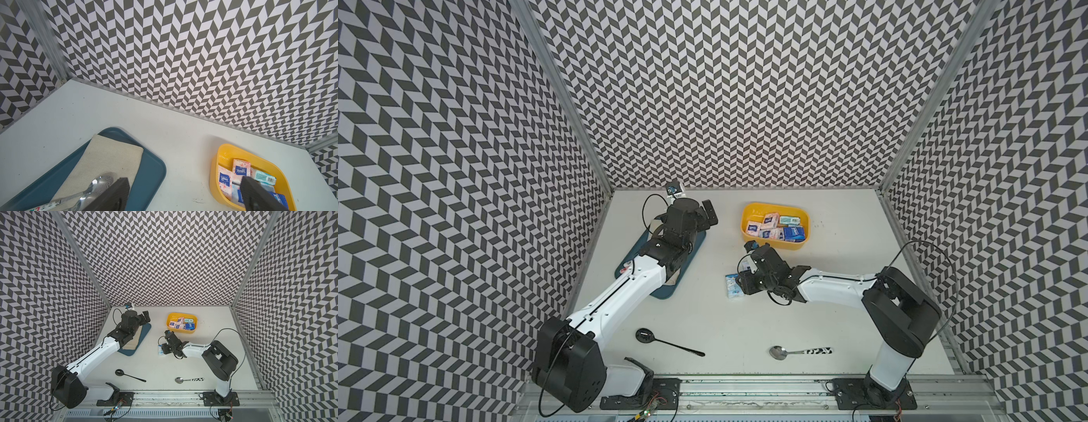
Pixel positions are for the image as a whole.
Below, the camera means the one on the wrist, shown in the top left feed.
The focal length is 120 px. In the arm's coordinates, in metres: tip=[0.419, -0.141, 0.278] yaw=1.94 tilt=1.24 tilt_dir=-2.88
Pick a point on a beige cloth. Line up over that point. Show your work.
Beige cloth: pixel (113, 157)
Spot straight below the gripper: (142, 210)
Error right in the image ≈ -0.099 m
Error up in the image ≈ 0.103 m
Image right, in the arm's axes = (cos(yaw), sin(yaw)) = (cos(1.94), sin(1.94)) = (-0.361, 0.933)
Image up, in the arm's axes = (-sin(yaw), cos(yaw)) = (-0.933, -0.361)
Move = error right × image right + error up × image up = -0.099 × (-0.361, 0.933) + 0.103 × (-0.933, -0.361) = (-0.060, -0.130) m
Goal = tip + move = (0.419, -0.141) + (-0.060, -0.130) = (0.359, -0.271) m
Length of the move = √((-0.060)² + (-0.130)²) = 0.143 m
Lined up before the move (within 0.02 m)? 0.143 ≥ 0.02, so no
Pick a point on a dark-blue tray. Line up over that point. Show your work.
Dark-blue tray: pixel (152, 173)
Spot straight below the gripper: (142, 210)
Error right in the image ≈ 0.012 m
Error up in the image ≈ 0.078 m
Image right, in the arm's axes = (cos(yaw), sin(yaw)) = (cos(1.94), sin(1.94)) = (-0.361, 0.933)
Image up, in the arm's axes = (-sin(yaw), cos(yaw)) = (-0.933, -0.361)
Move = error right × image right + error up × image up = 0.012 × (-0.361, 0.933) + 0.078 × (-0.933, -0.361) = (-0.077, -0.017) m
Goal = tip + move = (0.419, -0.141) + (-0.077, -0.017) = (0.342, -0.158) m
Length of the move = √((-0.077)² + (-0.017)²) = 0.079 m
Lined up before the move (within 0.02 m)? 0.079 ≥ 0.02, so no
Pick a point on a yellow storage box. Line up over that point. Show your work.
Yellow storage box: pixel (214, 164)
Spot straight below the gripper: (142, 210)
Error right in the image ≈ 0.187 m
Error up in the image ≈ 0.103 m
Image right, in the arm's axes = (cos(yaw), sin(yaw)) = (cos(1.94), sin(1.94)) = (-0.361, 0.933)
Image up, in the arm's axes = (-sin(yaw), cos(yaw)) = (-0.933, -0.361)
Move = error right × image right + error up × image up = 0.187 × (-0.361, 0.933) + 0.103 × (-0.933, -0.361) = (-0.164, 0.137) m
Goal = tip + move = (0.419, -0.141) + (-0.164, 0.137) = (0.255, -0.004) m
Length of the move = √((-0.164)² + 0.137²) = 0.214 m
Lined up before the move (within 0.02 m)? 0.214 ≥ 0.02, so no
